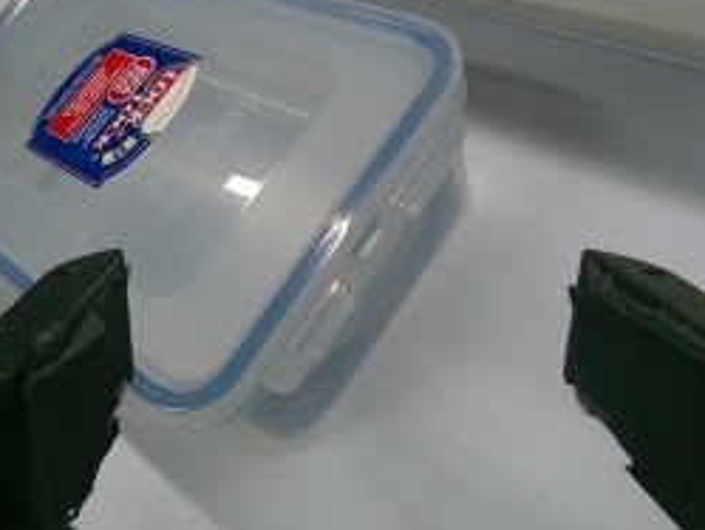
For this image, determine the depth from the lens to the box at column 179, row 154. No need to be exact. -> 167 millimeters
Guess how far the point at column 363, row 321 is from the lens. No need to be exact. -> 210 millimeters
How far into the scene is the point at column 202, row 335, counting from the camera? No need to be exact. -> 139 millimeters
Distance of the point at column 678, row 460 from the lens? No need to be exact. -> 77 millimeters
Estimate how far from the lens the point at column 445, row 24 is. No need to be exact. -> 259 millimeters
